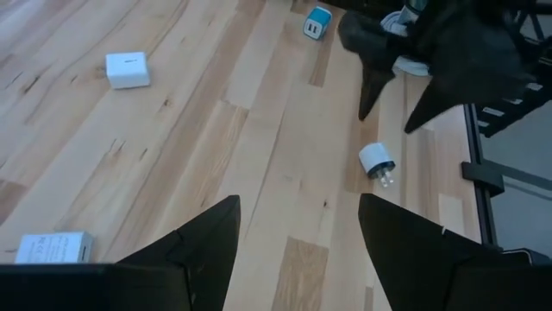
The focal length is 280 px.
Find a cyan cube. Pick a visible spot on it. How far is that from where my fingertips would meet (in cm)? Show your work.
Where the fingertips would meet: at (303, 207), depth ≈ 11.0 cm
Cyan cube: at (318, 23), depth ≈ 44.7 cm
Forward = object depth - fingertip depth = 44.7 - 11.0 = 33.7 cm
Right of the fingertips ≈ 5.6 cm
Down from the fingertips ≈ -23.5 cm
Total distance = √(forward² + right² + down²) = √(33.7² + 5.6² + (-23.5)²) = 41.5 cm
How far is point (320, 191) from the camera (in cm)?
33.3
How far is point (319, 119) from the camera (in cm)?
38.6
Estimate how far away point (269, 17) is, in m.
0.48
